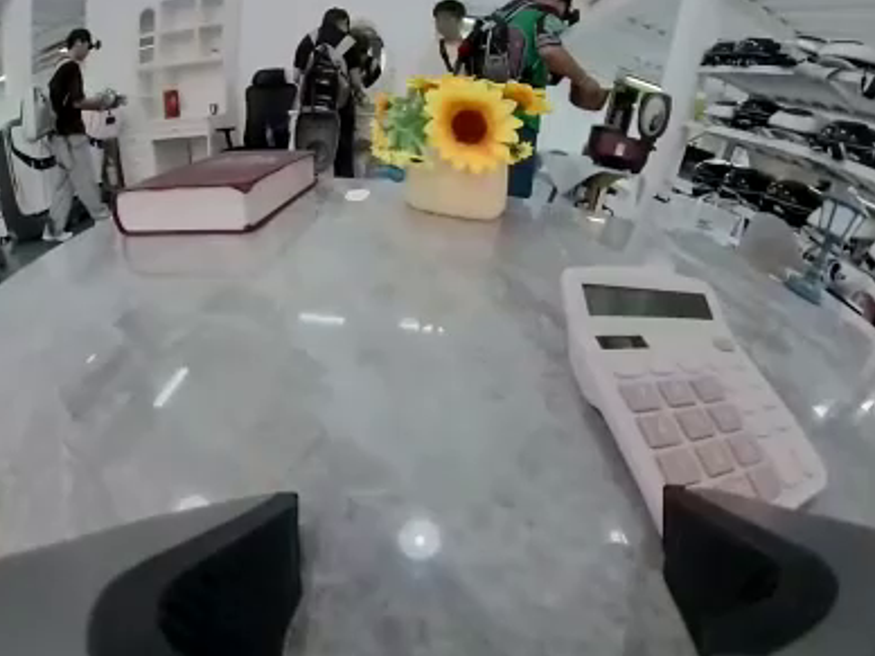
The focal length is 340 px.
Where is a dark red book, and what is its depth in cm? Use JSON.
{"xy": [235, 190], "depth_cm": 24.0}
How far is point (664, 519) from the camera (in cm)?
9.7
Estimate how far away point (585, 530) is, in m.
0.108
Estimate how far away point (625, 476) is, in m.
0.129
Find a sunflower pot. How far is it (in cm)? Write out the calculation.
Position in the image: (436, 185)
Opposite edges: (404, 181), (505, 194)
Apparent span = √((505 − 404)² + (194 − 181)²) = 102 px
True span ≈ 11.7 cm
Depth = focal length × true span ÷ apparent span = 340 × 11.7 ÷ 102 = 39.0 cm
